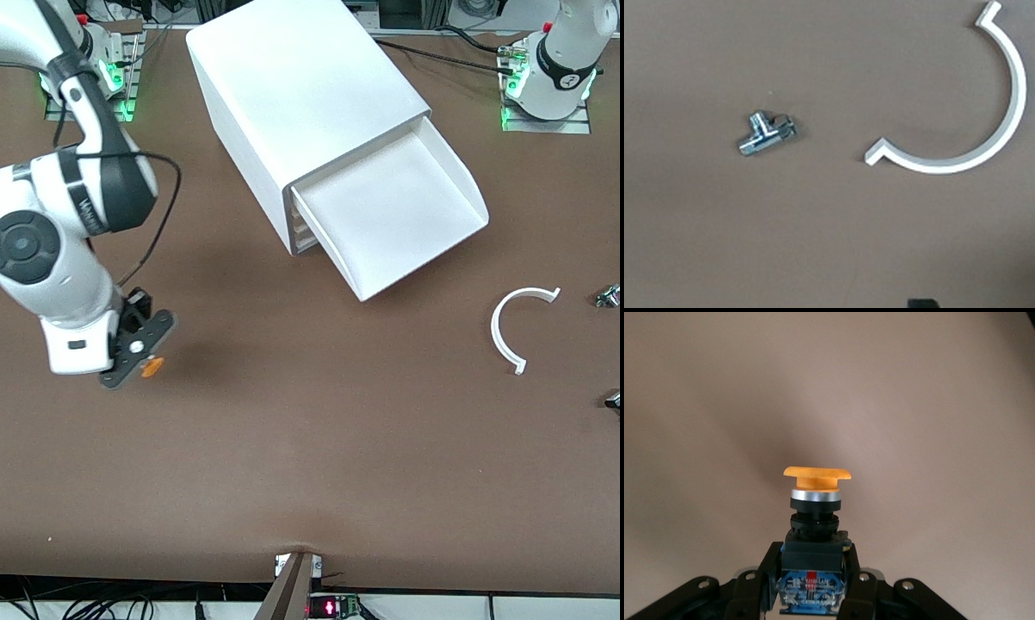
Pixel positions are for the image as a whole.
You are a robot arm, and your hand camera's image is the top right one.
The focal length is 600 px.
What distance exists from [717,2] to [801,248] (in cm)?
26.6

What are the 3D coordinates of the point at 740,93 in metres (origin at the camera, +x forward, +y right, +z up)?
(0.595, -0.091, 0.062)

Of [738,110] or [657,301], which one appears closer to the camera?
[738,110]

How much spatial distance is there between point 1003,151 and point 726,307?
0.33 meters

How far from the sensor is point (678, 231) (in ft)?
2.07

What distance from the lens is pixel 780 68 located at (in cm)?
58.9

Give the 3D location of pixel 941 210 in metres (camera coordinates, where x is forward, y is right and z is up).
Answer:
(0.619, 0.111, -0.055)

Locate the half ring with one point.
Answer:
(1000,139)

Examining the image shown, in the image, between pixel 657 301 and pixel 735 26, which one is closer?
pixel 735 26

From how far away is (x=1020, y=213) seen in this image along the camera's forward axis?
618 millimetres

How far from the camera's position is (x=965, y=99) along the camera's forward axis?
0.59m

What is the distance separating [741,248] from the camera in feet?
2.08

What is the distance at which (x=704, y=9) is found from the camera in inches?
22.68

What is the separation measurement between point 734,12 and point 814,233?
0.24m

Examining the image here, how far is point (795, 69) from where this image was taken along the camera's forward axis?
588 millimetres

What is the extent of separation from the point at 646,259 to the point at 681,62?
21.6 centimetres

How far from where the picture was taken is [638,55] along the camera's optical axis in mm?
588
